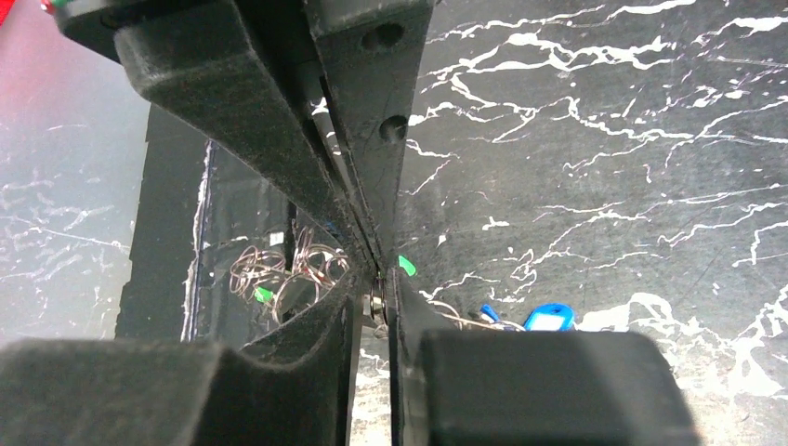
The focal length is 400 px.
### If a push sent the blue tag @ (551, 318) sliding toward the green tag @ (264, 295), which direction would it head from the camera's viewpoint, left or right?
Left.

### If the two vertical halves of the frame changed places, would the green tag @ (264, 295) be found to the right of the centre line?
Yes.

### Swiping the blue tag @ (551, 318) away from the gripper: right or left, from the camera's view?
Right.

